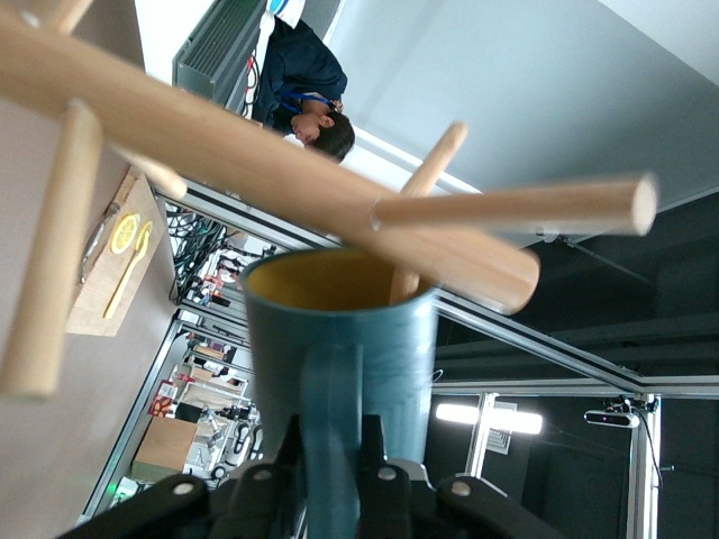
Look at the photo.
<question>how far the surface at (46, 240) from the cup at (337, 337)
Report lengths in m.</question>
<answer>Measured in 3D, the distance from the surface at (46, 240) to the cup at (337, 337) is 0.082 m.</answer>
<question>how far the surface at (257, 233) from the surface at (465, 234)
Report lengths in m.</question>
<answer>Measured in 3D, the distance from the surface at (257, 233) to the surface at (465, 234) is 0.655 m.</answer>
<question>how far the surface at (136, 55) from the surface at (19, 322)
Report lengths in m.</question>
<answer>Measured in 3D, the distance from the surface at (136, 55) to the surface at (19, 322) is 0.472 m.</answer>
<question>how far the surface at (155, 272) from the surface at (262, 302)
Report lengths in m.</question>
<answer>Measured in 3D, the distance from the surface at (155, 272) to the surface at (262, 302) is 1.027 m.</answer>
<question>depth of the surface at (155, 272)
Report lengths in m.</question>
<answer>Along the camera's viewing axis, the surface at (155, 272) is 1.050 m out.</answer>
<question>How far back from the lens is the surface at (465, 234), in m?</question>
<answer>Relative to the camera, the surface at (465, 234) sits at a depth of 0.147 m.</answer>
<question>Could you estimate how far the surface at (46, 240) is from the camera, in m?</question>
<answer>The depth of the surface at (46, 240) is 0.113 m.</answer>
